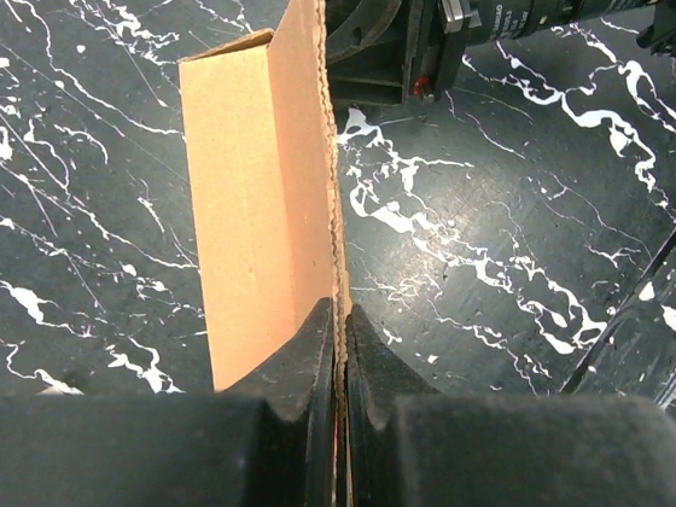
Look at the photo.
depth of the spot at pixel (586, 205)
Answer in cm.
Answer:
Roughly 34.4 cm from the viewpoint.
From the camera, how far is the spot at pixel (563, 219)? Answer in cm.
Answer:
The spot at pixel (563, 219) sits about 34.3 cm away.
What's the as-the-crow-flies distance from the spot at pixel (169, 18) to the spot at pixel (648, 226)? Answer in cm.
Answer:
It's about 37.3 cm.
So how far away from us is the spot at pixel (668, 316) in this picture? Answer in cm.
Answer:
Close to 35.8 cm.
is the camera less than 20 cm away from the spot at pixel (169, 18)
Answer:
nope
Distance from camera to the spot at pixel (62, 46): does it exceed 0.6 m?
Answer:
nope
